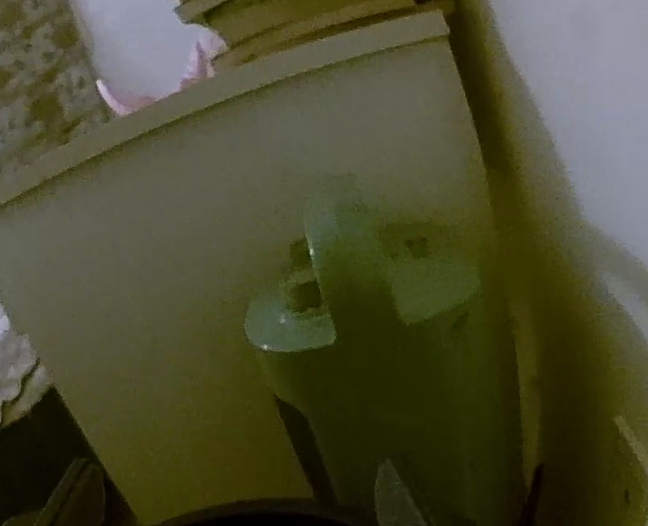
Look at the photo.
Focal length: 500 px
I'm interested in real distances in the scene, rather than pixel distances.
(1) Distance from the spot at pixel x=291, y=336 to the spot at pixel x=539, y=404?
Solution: 37.8 centimetres
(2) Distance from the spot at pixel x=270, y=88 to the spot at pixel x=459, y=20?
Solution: 21.4 centimetres
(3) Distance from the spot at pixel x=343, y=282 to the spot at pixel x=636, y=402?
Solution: 22.2 centimetres
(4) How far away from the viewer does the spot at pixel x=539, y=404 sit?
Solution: 54.4 centimetres
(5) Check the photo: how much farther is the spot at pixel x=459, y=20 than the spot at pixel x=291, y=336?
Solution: 15.8 centimetres
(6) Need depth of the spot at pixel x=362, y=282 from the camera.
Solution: 28.0 centimetres
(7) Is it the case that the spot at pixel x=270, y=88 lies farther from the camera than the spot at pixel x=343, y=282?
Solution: Yes
